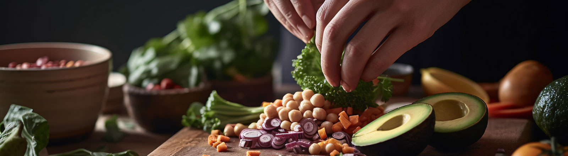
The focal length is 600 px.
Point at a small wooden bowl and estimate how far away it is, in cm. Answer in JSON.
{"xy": [162, 106], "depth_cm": 79.9}
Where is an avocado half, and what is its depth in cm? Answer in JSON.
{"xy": [457, 119], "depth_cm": 59.8}
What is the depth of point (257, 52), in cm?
102.1
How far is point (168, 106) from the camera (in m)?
0.80
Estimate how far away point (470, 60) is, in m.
1.09
